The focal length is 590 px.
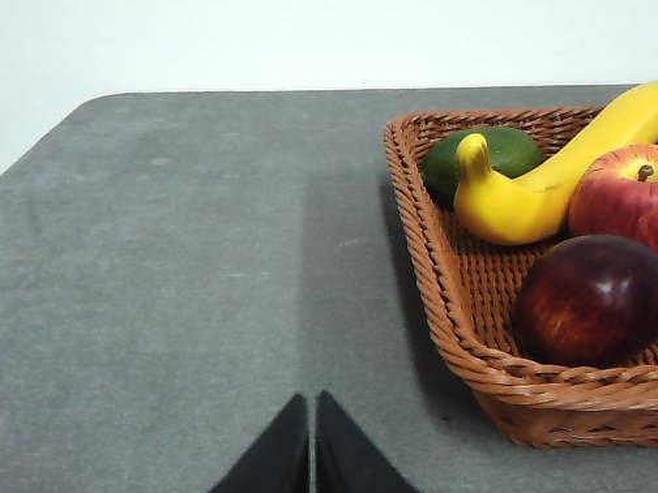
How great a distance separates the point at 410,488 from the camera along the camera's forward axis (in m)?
0.084

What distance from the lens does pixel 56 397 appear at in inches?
11.17

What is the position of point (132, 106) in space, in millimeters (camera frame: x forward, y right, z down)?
(687, -227, -162)

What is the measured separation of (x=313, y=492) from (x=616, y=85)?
0.652 metres

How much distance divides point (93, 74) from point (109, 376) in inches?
19.81

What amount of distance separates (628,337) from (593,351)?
1.5 cm

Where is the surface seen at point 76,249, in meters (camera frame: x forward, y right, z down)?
(0.402, -0.173, 0.002)

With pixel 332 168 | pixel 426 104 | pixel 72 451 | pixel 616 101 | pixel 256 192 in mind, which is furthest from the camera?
pixel 426 104

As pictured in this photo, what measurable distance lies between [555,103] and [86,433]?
23.05 inches

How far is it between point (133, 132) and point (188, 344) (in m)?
0.362

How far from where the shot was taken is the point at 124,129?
2.035ft

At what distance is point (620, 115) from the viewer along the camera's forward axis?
1.278ft

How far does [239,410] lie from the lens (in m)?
0.276

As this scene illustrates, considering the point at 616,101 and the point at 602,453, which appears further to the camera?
the point at 616,101

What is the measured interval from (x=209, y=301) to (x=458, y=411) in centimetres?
15.7

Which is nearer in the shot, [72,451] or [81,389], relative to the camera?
[72,451]

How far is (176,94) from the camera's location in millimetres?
719

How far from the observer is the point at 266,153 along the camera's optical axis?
549mm

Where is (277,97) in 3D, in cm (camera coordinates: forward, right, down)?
(70.2, -6.1, -17.5)

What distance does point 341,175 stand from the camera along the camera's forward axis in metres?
0.504

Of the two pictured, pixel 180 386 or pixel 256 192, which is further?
pixel 256 192

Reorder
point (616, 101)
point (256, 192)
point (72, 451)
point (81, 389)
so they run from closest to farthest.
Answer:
point (72, 451) < point (81, 389) < point (616, 101) < point (256, 192)

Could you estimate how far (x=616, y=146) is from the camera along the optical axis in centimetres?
37.4
